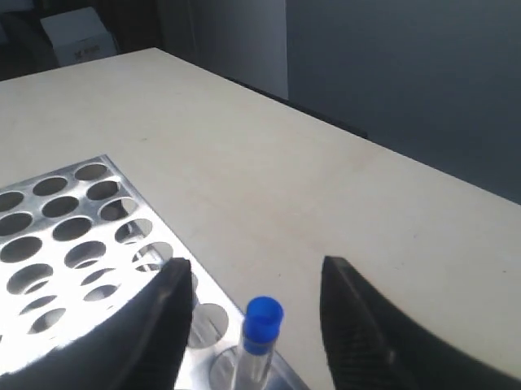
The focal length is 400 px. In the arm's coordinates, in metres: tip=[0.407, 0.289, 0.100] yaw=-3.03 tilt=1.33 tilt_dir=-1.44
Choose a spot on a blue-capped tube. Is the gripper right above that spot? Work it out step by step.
Blue-capped tube: pixel (264, 313)
Where the gripper would land: (260, 309)
Offset right in the image ≈ 0.002 m
Offset up in the image ≈ -0.001 m
Image right, in the arm's axes = (cos(yaw), sin(yaw)) = (cos(-3.03), sin(-3.03)) = (-0.994, -0.111)
Image up, in the arm's axes = (-sin(yaw), cos(yaw)) = (0.111, -0.994)
Move = offset right · image right + offset up · image up = 0.002 · (-0.994, -0.111) + (-0.001) · (0.111, -0.994) = (-0.002, 0.001) m
Goal = tip + move = (0.407, 0.289) + (-0.002, 0.001) = (0.405, 0.290) m
Distance to move = √((-0.002)² + 0.001²) = 0.002 m
Lined up (within 0.02 m)? 0.002 < 0.02, so yes
